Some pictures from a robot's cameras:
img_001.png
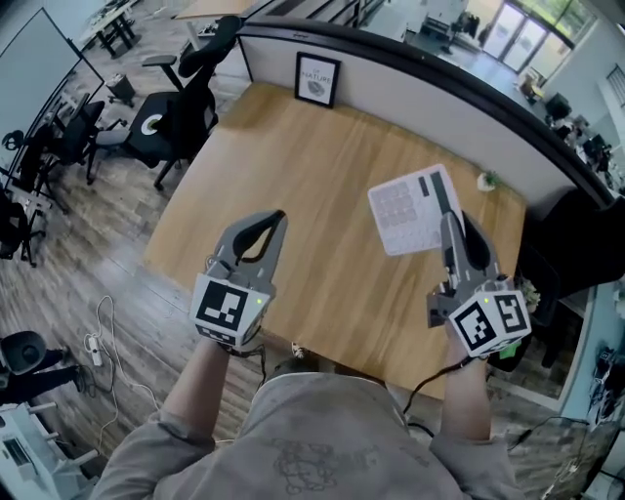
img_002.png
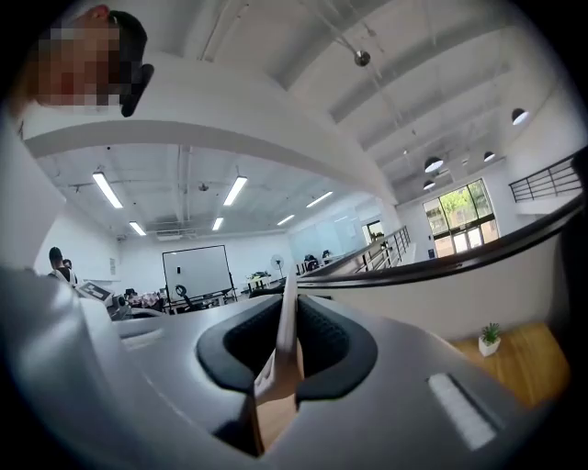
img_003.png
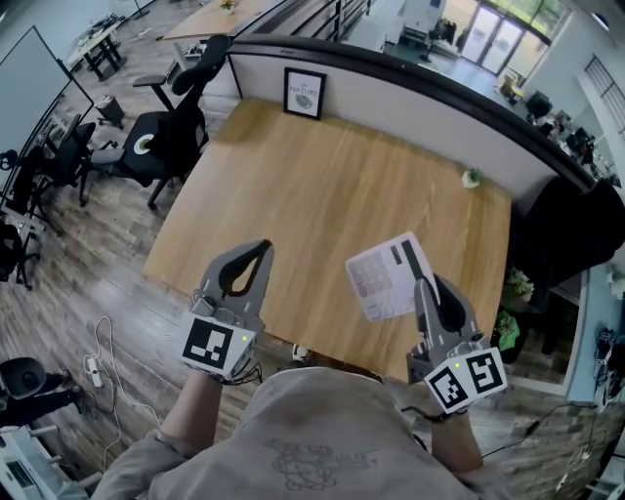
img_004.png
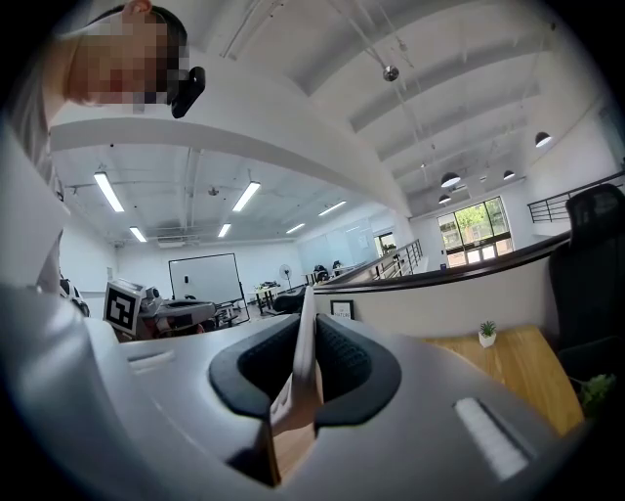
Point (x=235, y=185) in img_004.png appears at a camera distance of 352 centimeters.
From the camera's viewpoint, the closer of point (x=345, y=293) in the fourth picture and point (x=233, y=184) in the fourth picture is point (x=345, y=293) in the fourth picture.
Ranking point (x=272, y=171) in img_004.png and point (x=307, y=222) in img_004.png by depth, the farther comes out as point (x=307, y=222) in img_004.png.
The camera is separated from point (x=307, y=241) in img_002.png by 647 centimeters.
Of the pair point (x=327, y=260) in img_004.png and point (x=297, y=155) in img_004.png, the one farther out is point (x=327, y=260) in img_004.png.
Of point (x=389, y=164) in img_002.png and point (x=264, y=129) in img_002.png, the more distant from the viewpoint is point (x=389, y=164) in img_002.png.
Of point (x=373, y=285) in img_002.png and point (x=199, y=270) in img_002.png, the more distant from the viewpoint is point (x=199, y=270) in img_002.png.
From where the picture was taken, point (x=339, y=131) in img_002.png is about 271 centimeters away.
